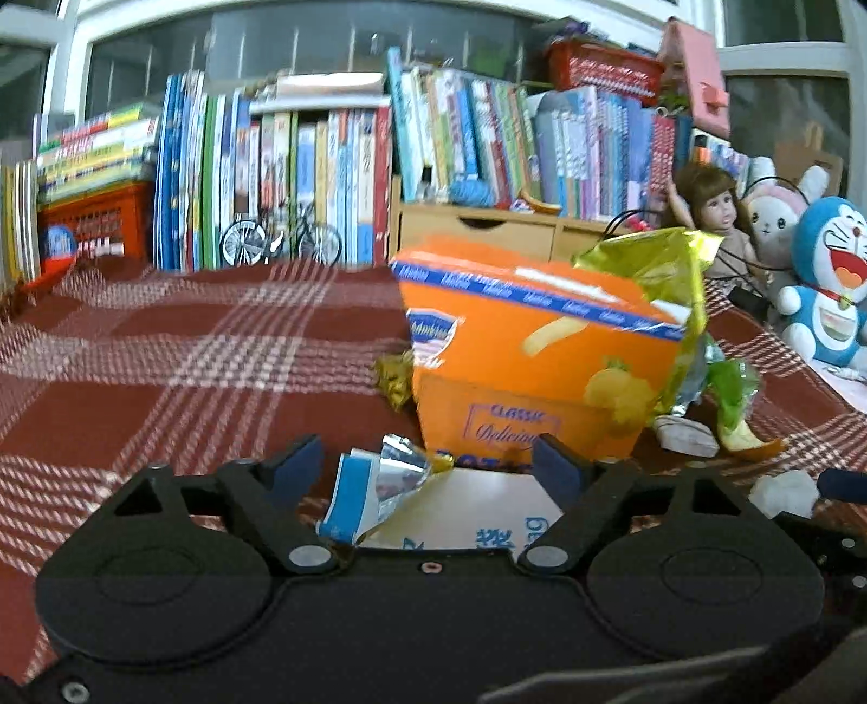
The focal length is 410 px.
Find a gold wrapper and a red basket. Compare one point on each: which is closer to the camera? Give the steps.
Gold wrapper: at (393, 370), depth ~ 23.7 cm
Red basket: at (576, 62), depth ~ 53.5 cm
Depths: 23.7 < 53.5
Closer: gold wrapper
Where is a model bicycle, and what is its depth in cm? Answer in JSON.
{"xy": [317, 240], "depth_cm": 55.6}
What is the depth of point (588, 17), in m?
0.579
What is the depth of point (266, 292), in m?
0.402
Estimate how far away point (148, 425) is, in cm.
19.1
